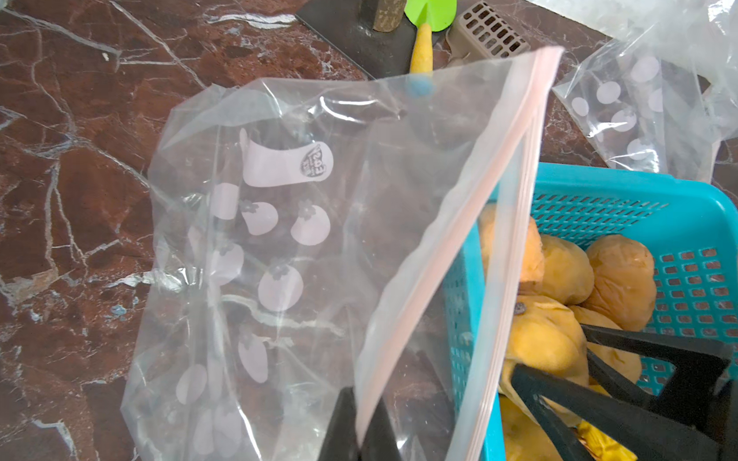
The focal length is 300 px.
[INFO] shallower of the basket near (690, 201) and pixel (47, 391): pixel (47, 391)
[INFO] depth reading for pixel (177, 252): 252 mm
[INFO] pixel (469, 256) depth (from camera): 196 mm
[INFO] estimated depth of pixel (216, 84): 300 mm
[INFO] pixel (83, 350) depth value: 220 mm
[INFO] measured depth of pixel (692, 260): 280 mm
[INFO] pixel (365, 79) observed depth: 340 mm
